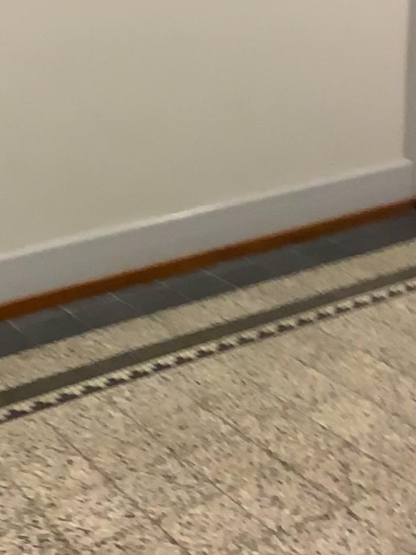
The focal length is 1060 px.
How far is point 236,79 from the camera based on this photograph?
156 inches

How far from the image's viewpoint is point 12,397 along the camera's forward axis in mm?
3077

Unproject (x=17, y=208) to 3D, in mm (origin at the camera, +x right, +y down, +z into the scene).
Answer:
(-656, -235, 3599)

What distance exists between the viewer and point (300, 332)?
11.3ft

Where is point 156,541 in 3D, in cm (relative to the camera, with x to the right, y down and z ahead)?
(-12, 59, 244)

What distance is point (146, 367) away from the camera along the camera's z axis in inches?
128

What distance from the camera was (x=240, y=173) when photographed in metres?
4.12

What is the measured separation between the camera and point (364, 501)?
8.46 ft

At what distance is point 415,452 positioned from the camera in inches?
109

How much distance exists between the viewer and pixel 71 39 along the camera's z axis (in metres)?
3.52

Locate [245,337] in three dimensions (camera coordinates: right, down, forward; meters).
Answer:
(0.12, 0.19, 3.43)

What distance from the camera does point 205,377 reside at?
125 inches
